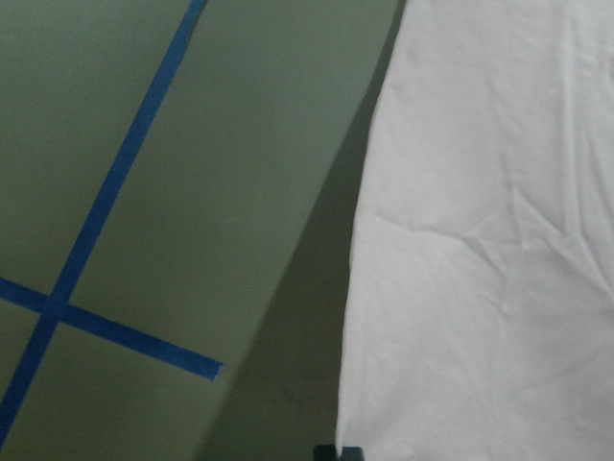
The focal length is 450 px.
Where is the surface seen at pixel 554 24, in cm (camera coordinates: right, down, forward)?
(15.1, -12.7, 27.1)

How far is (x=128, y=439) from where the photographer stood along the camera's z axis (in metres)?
0.228

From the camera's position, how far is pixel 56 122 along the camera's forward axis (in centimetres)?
25.0

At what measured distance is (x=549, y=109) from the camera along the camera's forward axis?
0.264 m

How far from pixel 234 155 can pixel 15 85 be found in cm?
13.0

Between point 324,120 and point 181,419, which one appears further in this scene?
point 324,120

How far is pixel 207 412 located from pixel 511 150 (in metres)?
0.223

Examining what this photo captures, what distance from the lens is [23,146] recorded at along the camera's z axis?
0.247 meters

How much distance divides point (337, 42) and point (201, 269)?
0.153 m

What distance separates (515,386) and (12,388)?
264mm

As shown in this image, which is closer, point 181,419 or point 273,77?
point 181,419

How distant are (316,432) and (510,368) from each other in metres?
0.110

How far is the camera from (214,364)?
23.5 centimetres

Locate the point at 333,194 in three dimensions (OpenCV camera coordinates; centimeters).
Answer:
(1.5, -2.2, 25.1)

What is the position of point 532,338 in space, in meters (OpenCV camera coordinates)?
(0.123, 0.058, 0.244)

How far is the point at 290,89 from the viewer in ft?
0.849

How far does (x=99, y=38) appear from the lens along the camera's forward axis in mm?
257

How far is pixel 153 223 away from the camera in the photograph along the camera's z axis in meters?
0.244

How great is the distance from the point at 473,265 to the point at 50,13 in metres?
0.282

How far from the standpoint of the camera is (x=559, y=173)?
25.8cm
